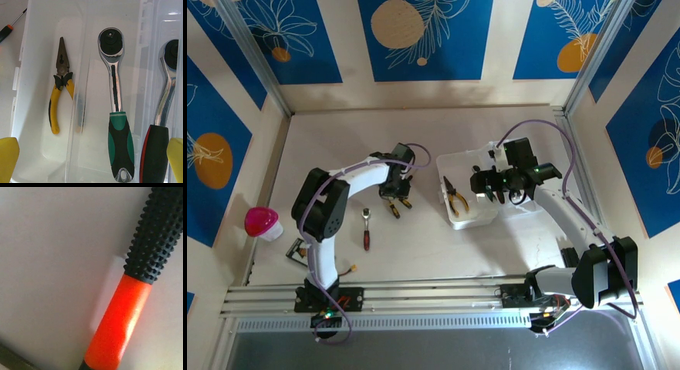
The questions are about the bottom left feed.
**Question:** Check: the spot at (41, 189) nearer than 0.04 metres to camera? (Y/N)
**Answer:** N

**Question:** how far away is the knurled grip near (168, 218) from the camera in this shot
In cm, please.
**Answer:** I'd say 7 centimetres.

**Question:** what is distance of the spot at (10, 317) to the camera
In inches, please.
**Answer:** I'd estimate 3 inches.

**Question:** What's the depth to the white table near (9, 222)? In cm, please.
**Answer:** Close to 8 centimetres.

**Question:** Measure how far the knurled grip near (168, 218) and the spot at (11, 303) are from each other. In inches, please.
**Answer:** About 2 inches, straight-line.

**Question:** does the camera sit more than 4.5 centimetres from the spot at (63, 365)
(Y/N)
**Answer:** Y

